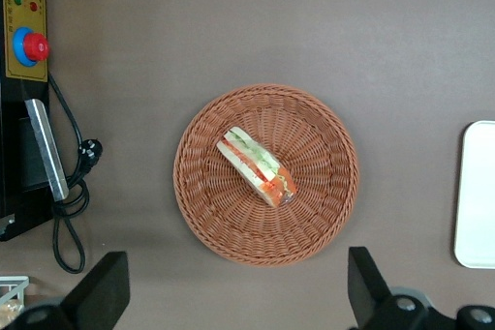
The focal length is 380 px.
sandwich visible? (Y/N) Y
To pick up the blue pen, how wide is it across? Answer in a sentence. I can't see the blue pen here.
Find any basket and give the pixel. [206, 218]
